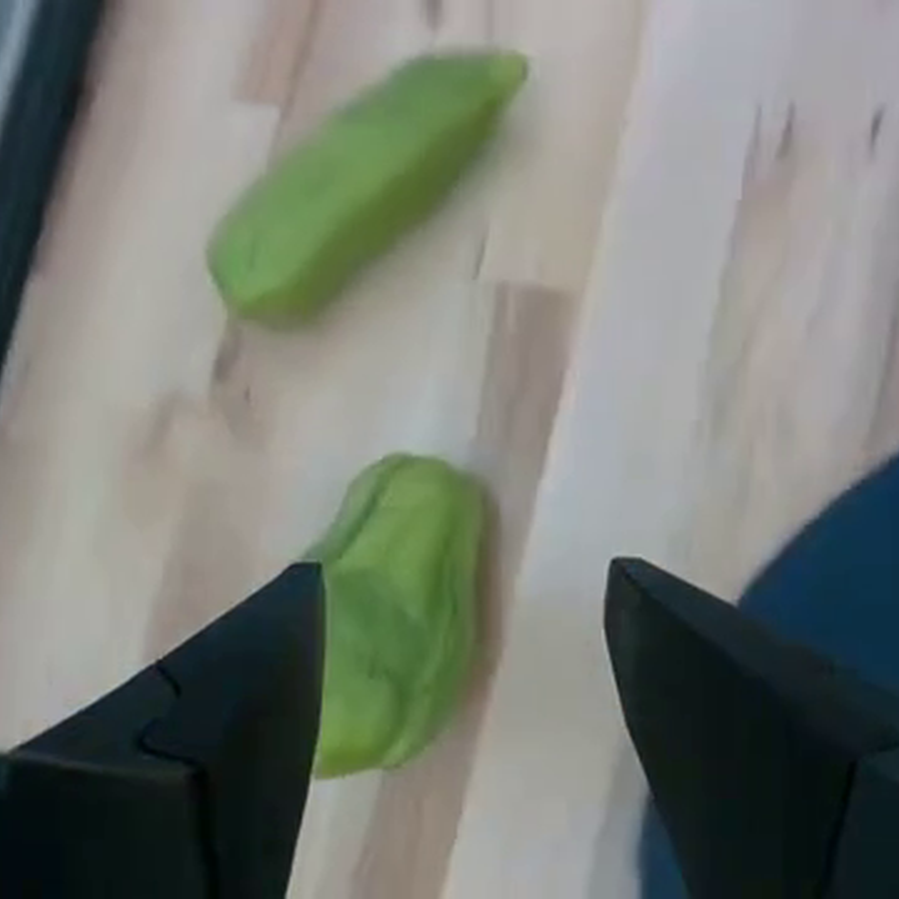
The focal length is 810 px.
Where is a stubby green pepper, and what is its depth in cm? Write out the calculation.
Pixel: (395, 613)
Edge pixels: (399, 455), (399, 765)
Span in the image = 765 - 455 = 310 px
True span: about 9.3 cm
Depth = focal length * true span / span in the image = 810 * 9.3 / 310 = 24.3 cm
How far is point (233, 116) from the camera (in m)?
0.326
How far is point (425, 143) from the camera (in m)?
0.268
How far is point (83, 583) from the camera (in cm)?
31.7
